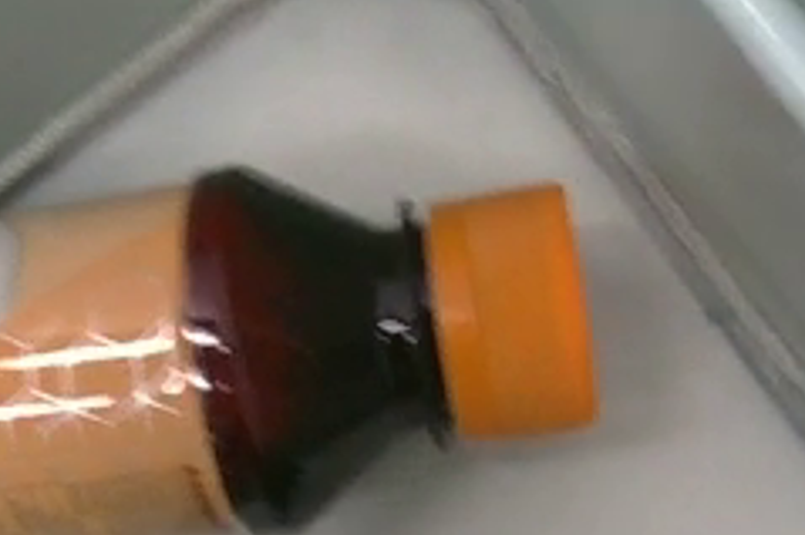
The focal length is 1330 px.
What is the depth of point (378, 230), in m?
0.15
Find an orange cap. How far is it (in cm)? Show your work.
Pixel: (513, 324)
Opposite edges: (490, 196), (530, 432)
Size in pixels = √((530 - 490)² + (432 - 196)²) = 239 px
Actual size ≈ 2.6 cm
Depth = focal length × actual size / size in pixels = 1330 × 2.6 / 239 = 14.5 cm
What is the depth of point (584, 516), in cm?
17.2
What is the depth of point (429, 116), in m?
0.18
